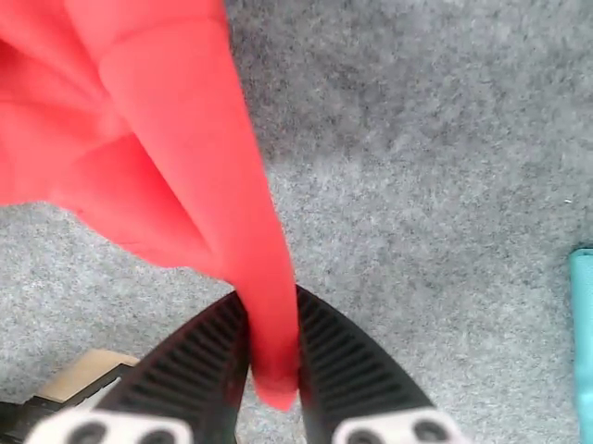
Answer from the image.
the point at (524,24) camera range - 18.0 cm
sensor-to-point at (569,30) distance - 18.0 cm
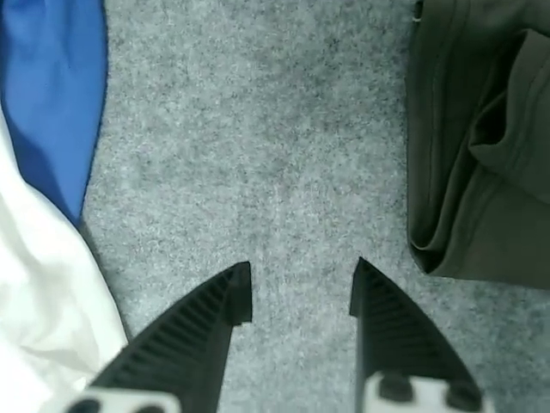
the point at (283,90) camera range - 19.3 cm
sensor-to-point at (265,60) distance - 18.9 cm
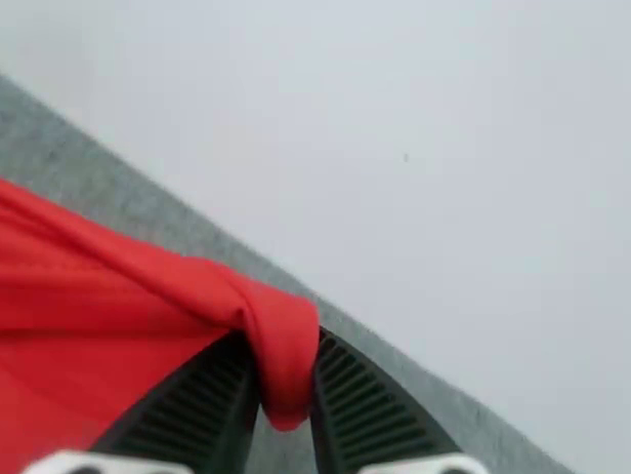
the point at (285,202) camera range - 33.7 cm
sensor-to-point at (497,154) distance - 32.0 cm
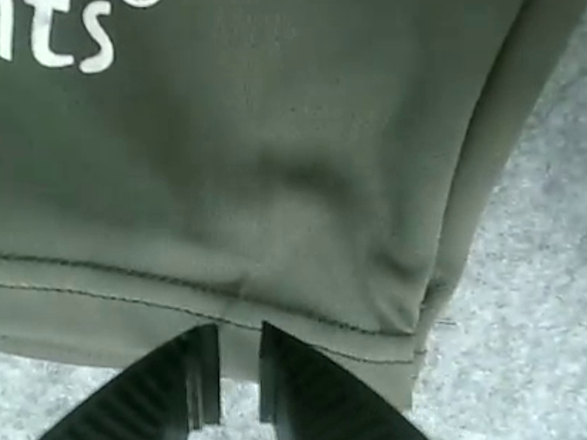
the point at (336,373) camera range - 11.7 cm
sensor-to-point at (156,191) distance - 13.4 cm
